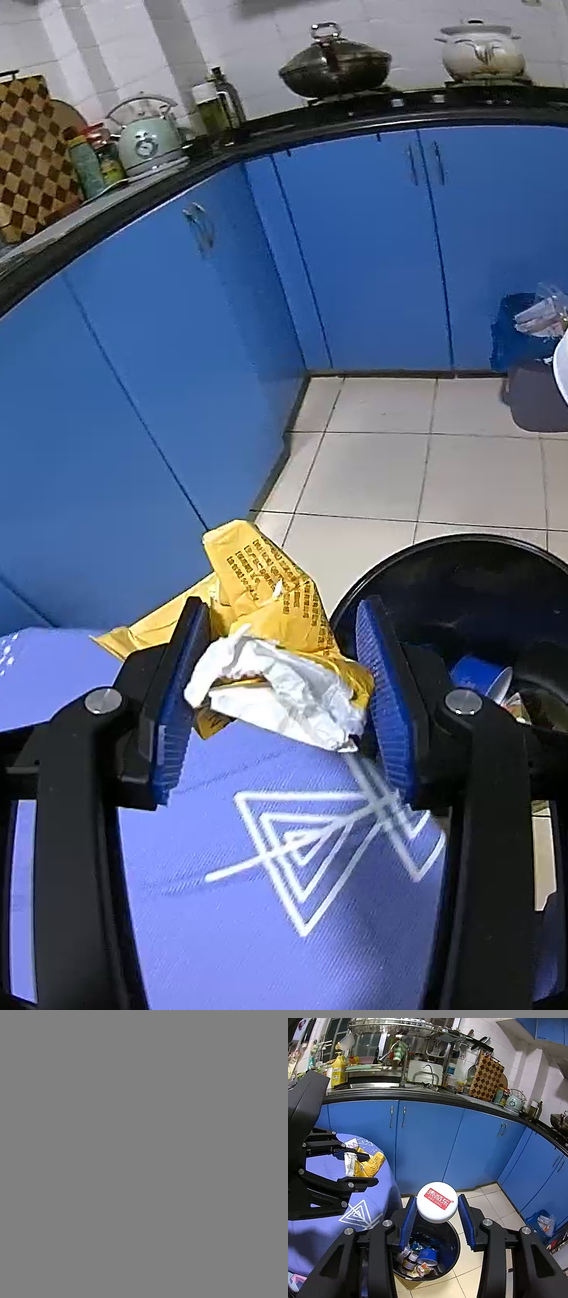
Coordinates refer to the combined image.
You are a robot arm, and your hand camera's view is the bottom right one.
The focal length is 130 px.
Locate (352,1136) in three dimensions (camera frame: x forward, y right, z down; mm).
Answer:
(527, -344, -100)

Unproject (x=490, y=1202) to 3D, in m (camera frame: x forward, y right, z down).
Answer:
(1.123, 0.605, 0.425)

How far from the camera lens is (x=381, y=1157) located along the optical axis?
0.193 metres

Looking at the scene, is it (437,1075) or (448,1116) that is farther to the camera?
(437,1075)

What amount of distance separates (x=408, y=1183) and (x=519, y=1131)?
3.471ft

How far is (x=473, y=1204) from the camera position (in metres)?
1.083

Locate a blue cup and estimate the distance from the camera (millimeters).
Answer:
(427, 1255), 400 millimeters

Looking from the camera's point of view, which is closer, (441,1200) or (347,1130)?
(441,1200)

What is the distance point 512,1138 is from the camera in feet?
3.219

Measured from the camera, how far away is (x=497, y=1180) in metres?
1.332

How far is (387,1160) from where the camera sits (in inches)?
30.44

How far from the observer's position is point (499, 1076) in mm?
976

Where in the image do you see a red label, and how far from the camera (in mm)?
(436, 1201), 116 mm

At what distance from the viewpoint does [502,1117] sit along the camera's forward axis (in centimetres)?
81.4

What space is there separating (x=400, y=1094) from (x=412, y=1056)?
63.4 centimetres

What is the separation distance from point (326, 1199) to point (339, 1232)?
18.9cm

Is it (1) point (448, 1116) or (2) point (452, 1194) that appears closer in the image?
(2) point (452, 1194)

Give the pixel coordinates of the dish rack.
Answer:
[405,1031]

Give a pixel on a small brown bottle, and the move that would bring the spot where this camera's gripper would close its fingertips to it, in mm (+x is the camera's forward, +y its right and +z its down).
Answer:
(409, 1262), offset (250, -86, 345)

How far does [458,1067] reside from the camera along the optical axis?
1015mm

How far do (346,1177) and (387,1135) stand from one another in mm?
579
